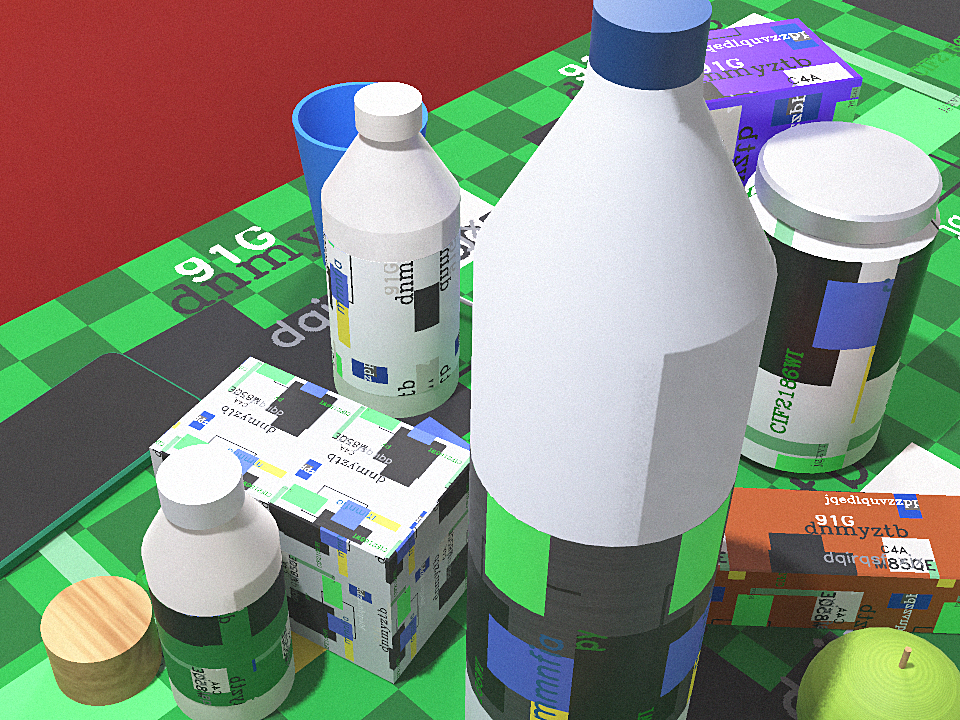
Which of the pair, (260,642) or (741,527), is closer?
(260,642)

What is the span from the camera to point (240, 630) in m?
0.498

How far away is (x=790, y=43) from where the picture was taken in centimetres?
62.8

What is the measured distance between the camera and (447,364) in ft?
2.191

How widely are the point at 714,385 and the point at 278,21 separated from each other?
771mm

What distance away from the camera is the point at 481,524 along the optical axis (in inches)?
17.24

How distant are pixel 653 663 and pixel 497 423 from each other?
113mm

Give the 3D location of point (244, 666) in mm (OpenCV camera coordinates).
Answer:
(-90, 118, 512)

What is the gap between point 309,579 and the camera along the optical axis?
21.20 inches

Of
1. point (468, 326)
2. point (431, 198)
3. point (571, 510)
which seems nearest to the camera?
point (571, 510)

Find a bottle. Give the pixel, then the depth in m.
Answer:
(393, 260), 0.608 m

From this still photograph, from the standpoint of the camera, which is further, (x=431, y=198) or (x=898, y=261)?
(x=431, y=198)

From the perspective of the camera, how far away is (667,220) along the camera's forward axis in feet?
1.144

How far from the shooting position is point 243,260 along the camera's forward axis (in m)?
0.770

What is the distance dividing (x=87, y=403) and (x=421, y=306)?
17.8 cm

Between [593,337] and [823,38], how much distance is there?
711 millimetres

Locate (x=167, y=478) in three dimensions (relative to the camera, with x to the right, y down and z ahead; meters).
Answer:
(-0.111, 0.042, 0.474)

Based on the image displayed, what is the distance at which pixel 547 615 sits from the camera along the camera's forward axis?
1.426ft
